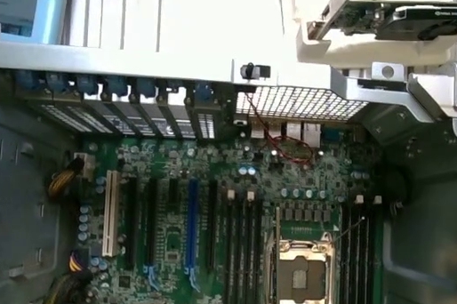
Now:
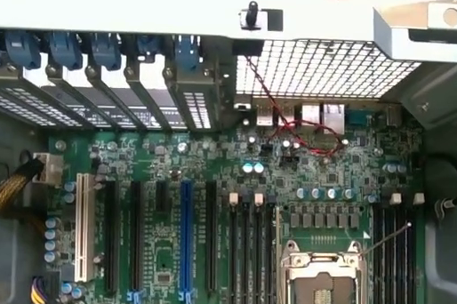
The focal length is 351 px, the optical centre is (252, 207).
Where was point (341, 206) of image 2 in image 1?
[317, 204]
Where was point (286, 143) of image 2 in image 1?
[274, 152]
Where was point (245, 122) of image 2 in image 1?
[242, 134]
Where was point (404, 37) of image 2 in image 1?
[355, 85]
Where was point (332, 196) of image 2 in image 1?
[309, 195]
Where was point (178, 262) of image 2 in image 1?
[184, 244]
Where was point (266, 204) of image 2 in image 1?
[256, 200]
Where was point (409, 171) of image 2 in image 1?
[371, 177]
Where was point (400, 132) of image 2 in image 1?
[366, 147]
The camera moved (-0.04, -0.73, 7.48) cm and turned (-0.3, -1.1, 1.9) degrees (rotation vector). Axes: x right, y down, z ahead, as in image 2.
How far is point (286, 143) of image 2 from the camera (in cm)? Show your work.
Same point in image 1: (274, 152)
Lens distortion: small
Without the rotation = (274, 152) rotated by (0.3, 1.1, -1.9) degrees = (279, 149)
Shift in x = 279 − 286 = -7 px, too small to triangulate
Depth ≈ 29.1 cm
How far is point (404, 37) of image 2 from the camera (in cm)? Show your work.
Same point in image 1: (355, 85)
Lens distortion: small
Without the rotation = (355, 85) rotated by (0.3, 1.1, -1.9) degrees = (358, 79)
Shift in x = 358 − 404 = -46 px
Pixels from centre = 358 − 252 = 106 px
Depth = (focal length × move right − pixels from centre × move ahead) / shift = (351 × (-0.04) − 106 × 7.48) / (-46) = (-14.04 − 792.88) / (-46) = -806.92 / (-46) = 17.5 cm
